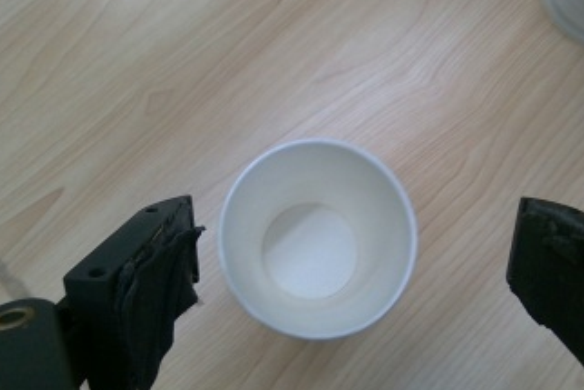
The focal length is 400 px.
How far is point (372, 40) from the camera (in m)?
0.246
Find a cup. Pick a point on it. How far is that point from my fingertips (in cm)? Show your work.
Where the fingertips would meet: at (347, 238), depth ≈ 11.4 cm
Cup: at (318, 233), depth ≈ 22.3 cm
Ahead = object depth - fingertip depth = 22.3 - 11.4 = 10.9 cm
Right of the fingertips ≈ -0.7 cm
Down from the fingertips ≈ 0.4 cm
Distance = sqrt(ahead^2 + right^2 + down^2) = sqrt(10.9^2 + (-0.7)^2 + 0.4^2) = 10.9 cm
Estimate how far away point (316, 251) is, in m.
0.221
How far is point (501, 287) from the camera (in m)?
0.221
